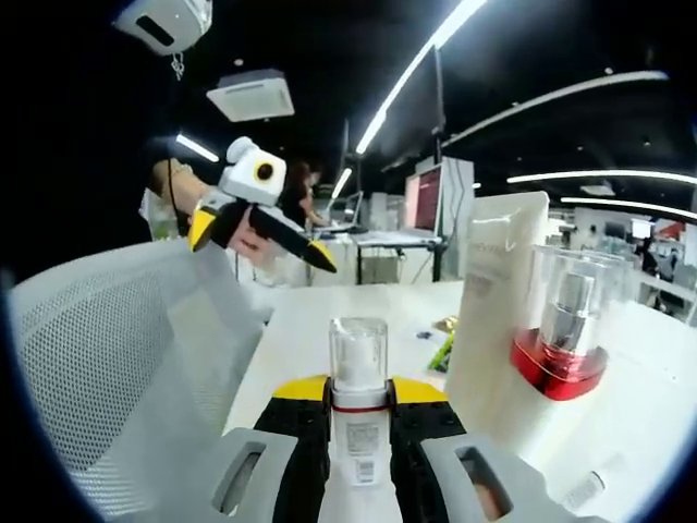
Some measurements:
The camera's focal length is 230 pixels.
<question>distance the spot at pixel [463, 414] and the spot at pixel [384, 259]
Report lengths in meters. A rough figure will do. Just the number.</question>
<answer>1.6</answer>
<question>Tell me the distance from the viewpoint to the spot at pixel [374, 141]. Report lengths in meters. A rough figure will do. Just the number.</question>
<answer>3.8</answer>
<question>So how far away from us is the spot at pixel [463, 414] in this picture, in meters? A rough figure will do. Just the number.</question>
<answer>0.1</answer>
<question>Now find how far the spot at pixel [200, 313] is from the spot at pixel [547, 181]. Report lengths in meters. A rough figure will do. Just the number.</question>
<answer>6.5</answer>
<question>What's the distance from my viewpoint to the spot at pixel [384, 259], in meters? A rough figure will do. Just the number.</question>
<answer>1.7</answer>
